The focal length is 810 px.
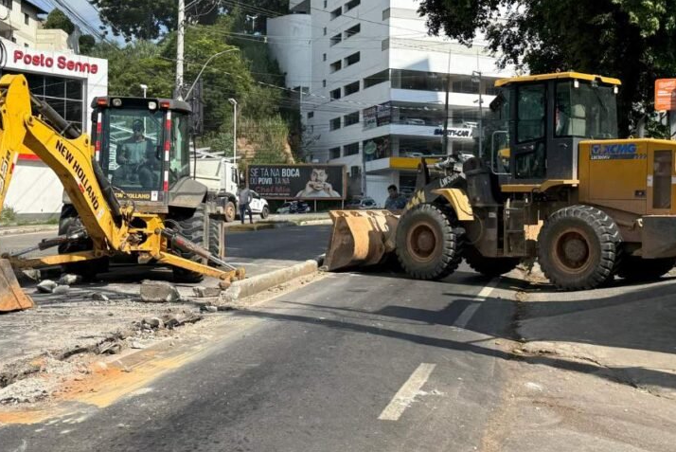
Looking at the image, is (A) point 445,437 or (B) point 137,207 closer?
(A) point 445,437

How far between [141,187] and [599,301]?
742cm

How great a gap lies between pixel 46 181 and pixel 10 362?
112 feet

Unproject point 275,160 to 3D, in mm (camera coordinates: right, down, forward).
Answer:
(-5384, -5580, 68776)

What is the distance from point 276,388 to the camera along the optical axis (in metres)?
6.34

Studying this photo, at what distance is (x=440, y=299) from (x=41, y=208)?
30951mm

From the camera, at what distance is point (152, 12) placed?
2981 inches

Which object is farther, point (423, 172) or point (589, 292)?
point (423, 172)

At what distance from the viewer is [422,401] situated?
607 centimetres

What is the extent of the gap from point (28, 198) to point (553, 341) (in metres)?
34.0

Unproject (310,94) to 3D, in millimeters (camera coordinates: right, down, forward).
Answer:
(-2694, -12659, 77484)

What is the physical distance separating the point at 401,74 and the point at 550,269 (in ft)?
174

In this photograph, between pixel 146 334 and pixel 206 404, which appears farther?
pixel 146 334

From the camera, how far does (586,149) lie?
12993 millimetres

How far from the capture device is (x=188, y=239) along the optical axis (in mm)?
13539

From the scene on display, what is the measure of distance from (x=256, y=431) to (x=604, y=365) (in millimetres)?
3887

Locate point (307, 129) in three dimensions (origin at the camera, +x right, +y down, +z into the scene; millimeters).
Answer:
(-2941, -9207, 76805)

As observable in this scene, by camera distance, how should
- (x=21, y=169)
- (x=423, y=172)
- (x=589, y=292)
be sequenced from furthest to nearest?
1. (x=21, y=169)
2. (x=423, y=172)
3. (x=589, y=292)

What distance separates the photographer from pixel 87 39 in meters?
69.8

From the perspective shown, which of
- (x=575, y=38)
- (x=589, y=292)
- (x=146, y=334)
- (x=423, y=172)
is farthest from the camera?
(x=575, y=38)

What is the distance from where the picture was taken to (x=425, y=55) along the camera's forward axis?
64640 millimetres

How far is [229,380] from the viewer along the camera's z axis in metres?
6.61

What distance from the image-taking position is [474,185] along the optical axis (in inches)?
571
